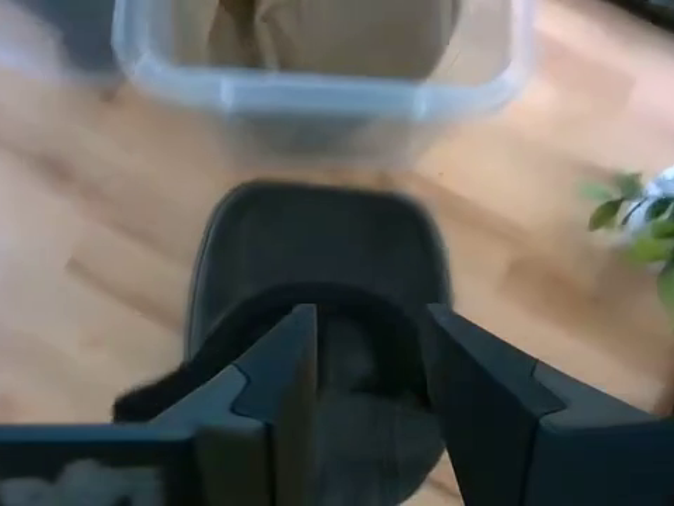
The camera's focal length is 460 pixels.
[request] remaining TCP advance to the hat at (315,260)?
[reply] Looks like 18.0 centimetres.
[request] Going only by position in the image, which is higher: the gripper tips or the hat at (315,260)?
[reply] In the image, the hat at (315,260) appears higher than the gripper tips.
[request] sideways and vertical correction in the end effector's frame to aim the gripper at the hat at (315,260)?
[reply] Move the gripper 2.4 centimetres to the left and 5.2 centimetres down.
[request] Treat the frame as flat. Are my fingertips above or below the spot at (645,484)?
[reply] The fingertips appear above the spot at (645,484) in the frame.
